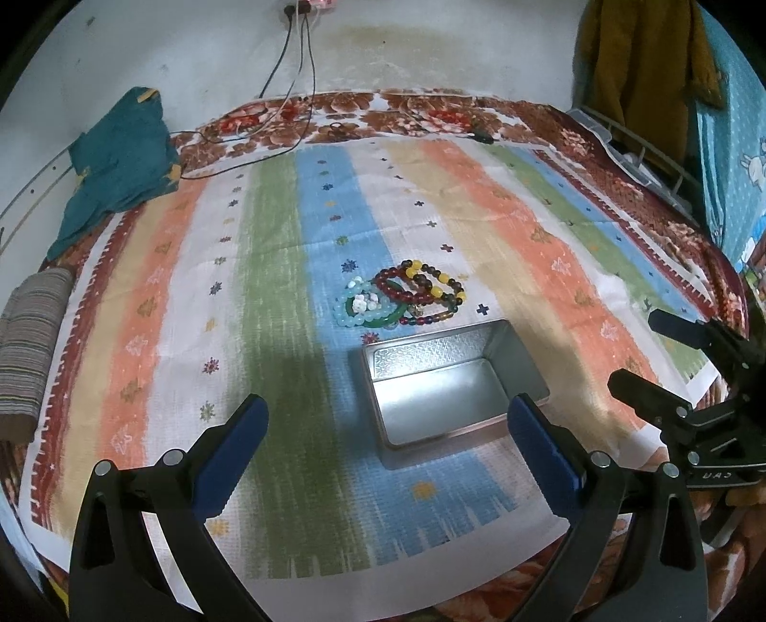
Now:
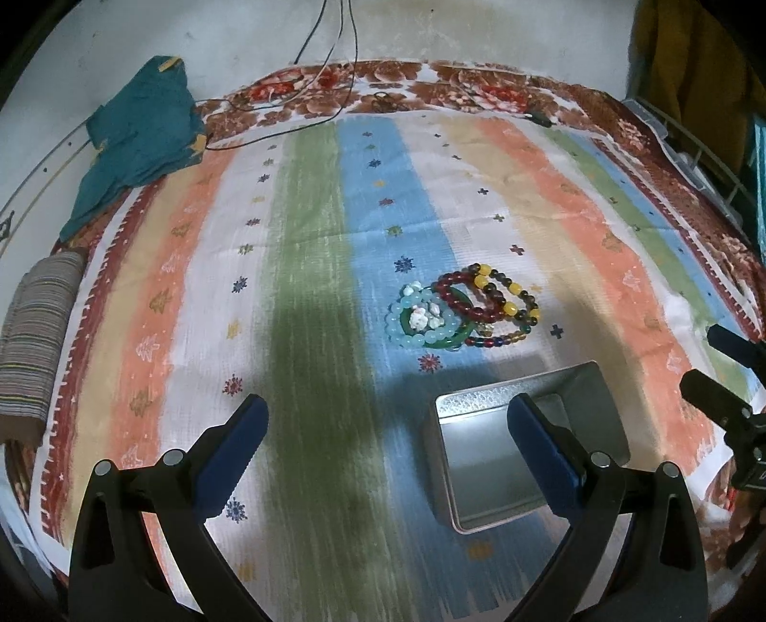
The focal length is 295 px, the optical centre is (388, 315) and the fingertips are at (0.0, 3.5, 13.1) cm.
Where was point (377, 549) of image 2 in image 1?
[331, 493]
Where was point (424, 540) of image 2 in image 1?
[374, 485]
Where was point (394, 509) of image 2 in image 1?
[345, 456]
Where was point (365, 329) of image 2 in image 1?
[317, 315]
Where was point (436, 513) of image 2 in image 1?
[382, 459]
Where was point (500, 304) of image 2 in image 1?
[427, 289]
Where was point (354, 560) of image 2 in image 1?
[312, 504]
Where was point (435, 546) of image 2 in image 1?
[384, 489]
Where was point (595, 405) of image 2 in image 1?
[513, 359]
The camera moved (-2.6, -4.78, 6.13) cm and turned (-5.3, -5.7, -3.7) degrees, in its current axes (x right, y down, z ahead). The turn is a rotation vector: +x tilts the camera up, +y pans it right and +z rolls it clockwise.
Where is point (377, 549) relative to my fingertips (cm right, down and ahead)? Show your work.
Same point in image 1: (331, 493)
Lens distortion: too large to triangulate
Depth ≈ 16.8 cm
Right of the camera ≈ -0.8 cm
Down from the camera ≈ 17.4 cm
From the fingertips = (right, down, depth) − fingertips = (-0.8, 17.4, 16.8) − (0.0, 3.5, 13.1) = (-0.8, 13.9, 3.7) cm
Is that point where the fingertips would close? no
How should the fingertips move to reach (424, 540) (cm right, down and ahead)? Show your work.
Same point in image 1: (374, 485)
Lens distortion: too large to triangulate
Depth ≈ 17.2 cm
Right of the camera ≈ 2.7 cm
Down from the camera ≈ 16.9 cm
From the fingertips = (right, down, depth) − fingertips = (2.7, 16.9, 17.2) − (0.0, 3.5, 13.1) = (2.7, 13.4, 4.1) cm
Is that point where the fingertips would close? no
